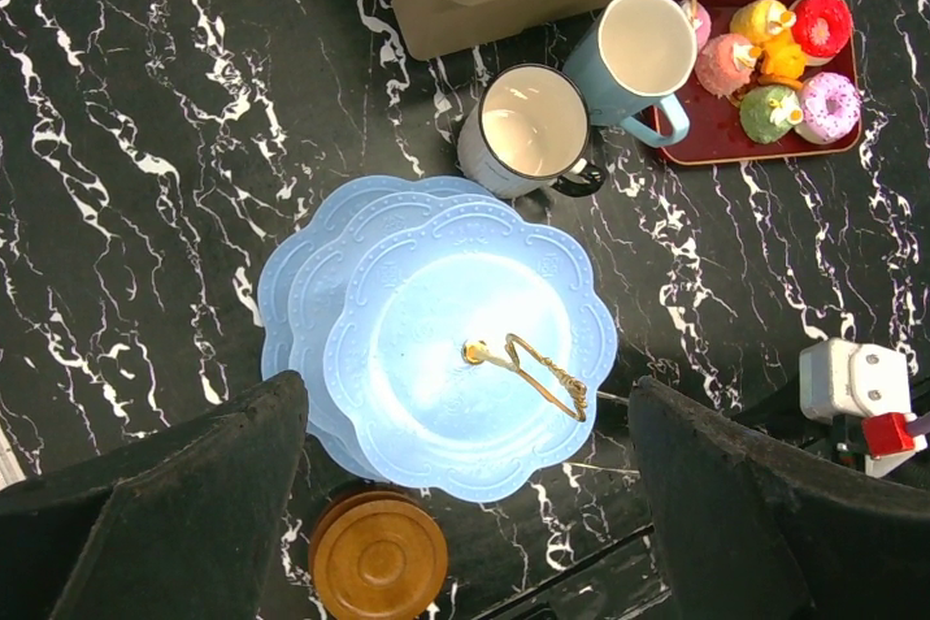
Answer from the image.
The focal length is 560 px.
### To keep the light-blue mug at (631,61) in the shot while discarding one half, left or right, which half goes?
left

### If the light-blue mug at (631,61) were shoved to the left across the picture, would it head toward the edge or the middle?
the middle

